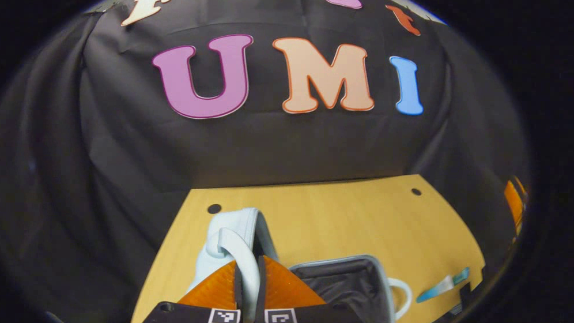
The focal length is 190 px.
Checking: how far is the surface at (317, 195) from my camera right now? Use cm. about 65.1 centimeters
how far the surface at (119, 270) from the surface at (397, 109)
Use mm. about 1394 millimeters
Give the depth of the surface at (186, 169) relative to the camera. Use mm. about 609 millimeters
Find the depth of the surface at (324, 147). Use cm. about 62.7 centimeters
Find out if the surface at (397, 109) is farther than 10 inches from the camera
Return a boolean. true
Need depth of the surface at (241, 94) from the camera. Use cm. about 48.9 centimeters
